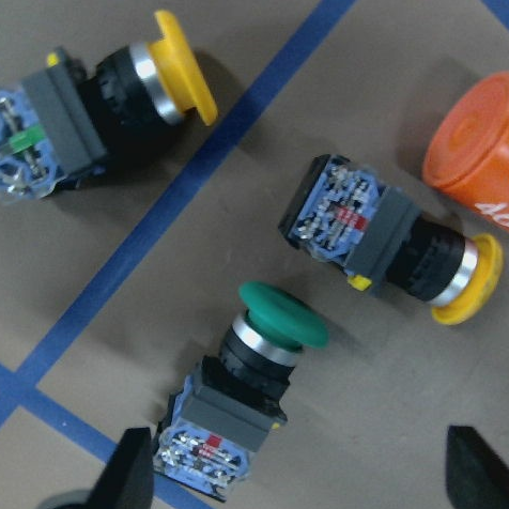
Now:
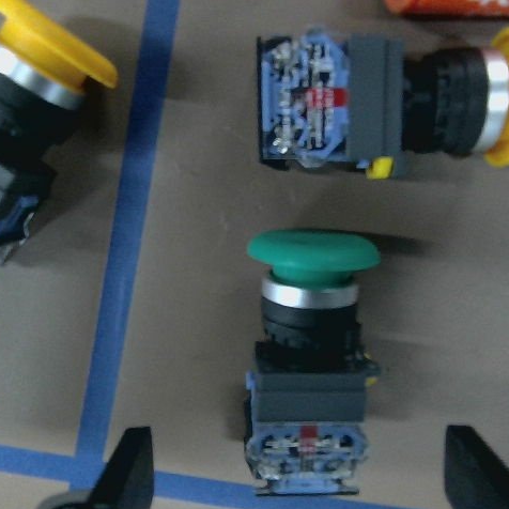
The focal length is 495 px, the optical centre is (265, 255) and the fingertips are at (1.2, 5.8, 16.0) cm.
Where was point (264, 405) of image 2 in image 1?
[192, 408]
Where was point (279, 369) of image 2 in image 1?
[216, 387]
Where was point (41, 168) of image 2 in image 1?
[121, 152]
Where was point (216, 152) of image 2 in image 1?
[250, 204]
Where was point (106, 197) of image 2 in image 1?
[152, 192]
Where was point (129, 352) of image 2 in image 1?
[104, 314]
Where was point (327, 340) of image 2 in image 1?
[262, 383]
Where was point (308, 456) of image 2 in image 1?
[204, 458]
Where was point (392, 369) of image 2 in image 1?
[292, 423]
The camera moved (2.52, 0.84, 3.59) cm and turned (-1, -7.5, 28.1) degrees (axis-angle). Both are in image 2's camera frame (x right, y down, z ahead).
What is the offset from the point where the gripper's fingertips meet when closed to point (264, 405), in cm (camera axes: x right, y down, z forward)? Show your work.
In image 1: (192, 408)
Lens distortion: small
Without the rotation = (192, 408) rotated by (1, 7.5, -28.1) degrees = (333, 399)
Shift in x = 333 − 264 = 69 px
Pixels from centre = 333 − 265 = 68 px
Depth = (focal length × move right − pixels from centre × move ahead) / shift = (495 × 2.52 − 68 × 3.59) / 69 = (1247.4 − 244.12) / 69 = 1003.28 / 69 = 14.5 cm
Right of the camera = (x − centre x) × depth / focal length = (264 − 265) × 14.5 / 495 = 0.0 cm
Down from the camera = (y − centre y) × depth / focal length = (405 − 255) × 14.5 / 495 = 4.4 cm
From the fingertips = (right, down, depth) − fingertips = (0.0, 4.4, 14.5) − (1.2, 5.8, 16.0) = (-1.2, -1.4, -1.5) cm
Would closing now pinch that exact spot? maybe
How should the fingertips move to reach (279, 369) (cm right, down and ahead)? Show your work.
In image 1: (216, 387)
Lens distortion: small
Without the rotation = (216, 387) rotated by (1, 7.5, -28.1) degrees = (344, 371)
Shift in x = 344 − 279 = 65 px
Pixels from centre = 344 − 265 = 79 px
Depth = (focal length × move right − pixels from centre × move ahead) / shift = (495 × 2.52 − 79 × 3.59) / 65 = (1247.4 − 283.61) / 65 = 963.79 / 65 = 14.8 cm
Right of the camera = (x − centre x) × depth / focal length = (279 − 265) × 14.8 / 495 = 0.4 cm
Down from the camera = (y − centre y) × depth / focal length = (369 − 255) × 14.8 / 495 = 3.4 cm
From the fingertips = (right, down, depth) − fingertips = (0.4, 3.4, 14.8) − (1.2, 5.8, 16.0) = (-0.8, -2.4, -1.2) cm
Would closing now pinch that exact spot? no
